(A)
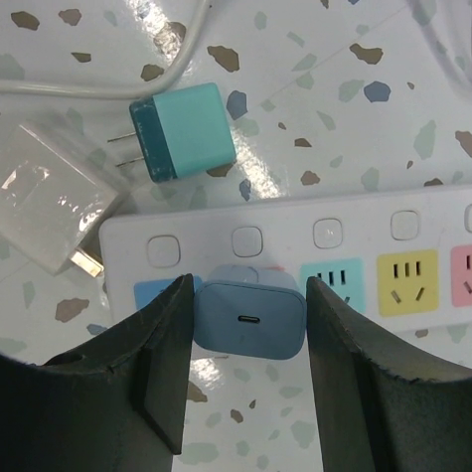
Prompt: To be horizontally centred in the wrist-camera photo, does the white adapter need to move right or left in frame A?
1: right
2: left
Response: 1

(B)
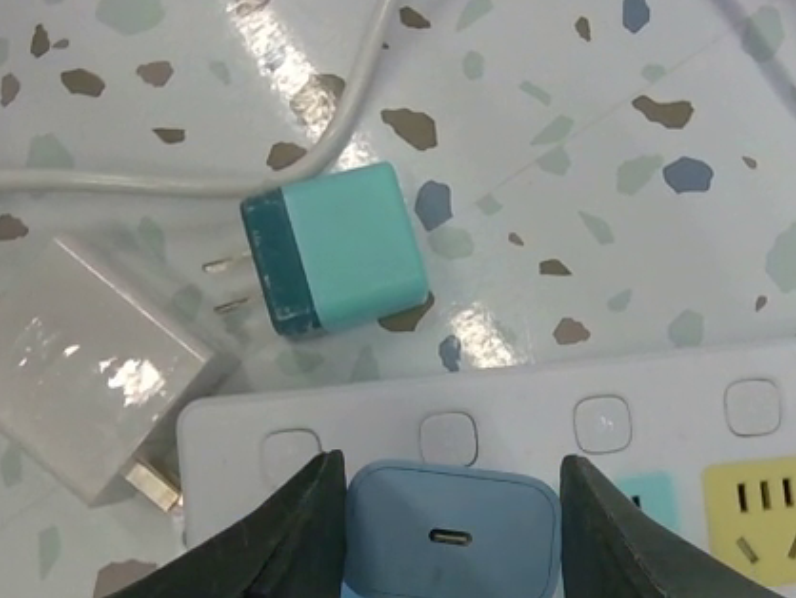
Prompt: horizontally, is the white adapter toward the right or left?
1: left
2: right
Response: 1

